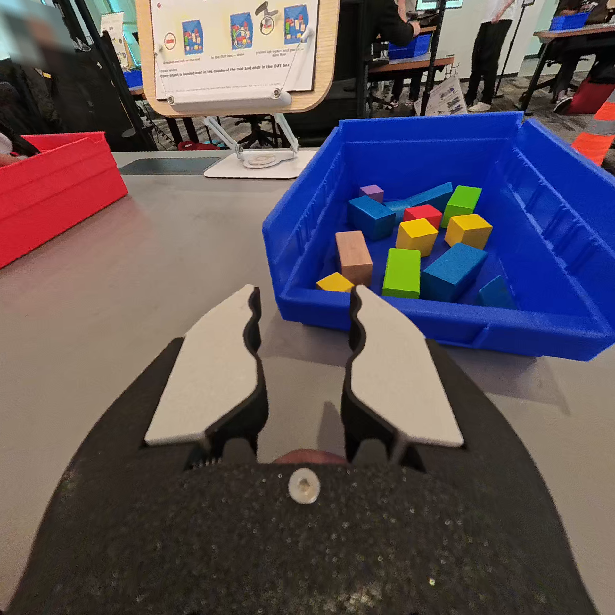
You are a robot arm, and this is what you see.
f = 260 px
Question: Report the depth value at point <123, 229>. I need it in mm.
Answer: Looks like 413 mm.

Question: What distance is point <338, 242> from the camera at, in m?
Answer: I'd estimate 0.271 m.

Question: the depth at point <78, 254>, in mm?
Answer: Roughly 369 mm from the viewpoint.

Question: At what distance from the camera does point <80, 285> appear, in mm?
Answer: It's 314 mm away.

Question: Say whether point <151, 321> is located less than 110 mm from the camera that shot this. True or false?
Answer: false

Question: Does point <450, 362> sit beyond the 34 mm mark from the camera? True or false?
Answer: true

